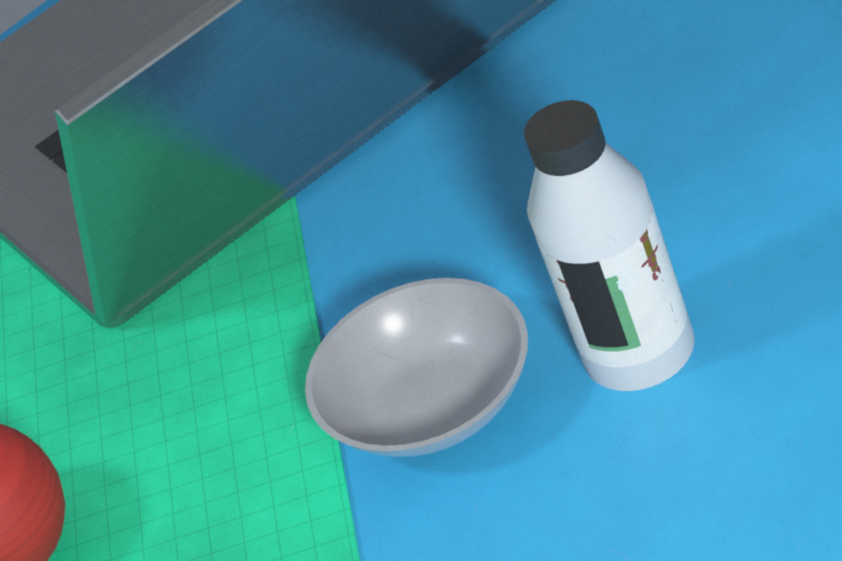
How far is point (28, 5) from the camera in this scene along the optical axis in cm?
272.5

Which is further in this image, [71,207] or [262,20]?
[71,207]

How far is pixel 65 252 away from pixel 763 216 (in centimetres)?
33.9

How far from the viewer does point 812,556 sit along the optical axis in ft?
3.195

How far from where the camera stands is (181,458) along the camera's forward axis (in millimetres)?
1112

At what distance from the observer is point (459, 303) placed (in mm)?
1105

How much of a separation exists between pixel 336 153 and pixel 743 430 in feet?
0.925

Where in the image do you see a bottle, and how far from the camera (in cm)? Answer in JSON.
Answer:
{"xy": [604, 252], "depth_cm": 100.8}

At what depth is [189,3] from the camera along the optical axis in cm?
133.6

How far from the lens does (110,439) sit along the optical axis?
1.134 metres

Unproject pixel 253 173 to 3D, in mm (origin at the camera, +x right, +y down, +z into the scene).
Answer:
(-77, -49, 1159)

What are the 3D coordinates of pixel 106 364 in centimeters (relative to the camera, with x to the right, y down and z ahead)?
(-14.6, 3.9, 117.1)

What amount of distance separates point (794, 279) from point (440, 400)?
160 mm

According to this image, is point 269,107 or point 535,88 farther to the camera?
point 535,88

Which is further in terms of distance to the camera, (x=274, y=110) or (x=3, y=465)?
(x=274, y=110)

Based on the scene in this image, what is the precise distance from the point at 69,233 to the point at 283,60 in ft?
0.653

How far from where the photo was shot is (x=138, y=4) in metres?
1.350

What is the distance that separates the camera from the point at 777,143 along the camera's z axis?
114.5 cm
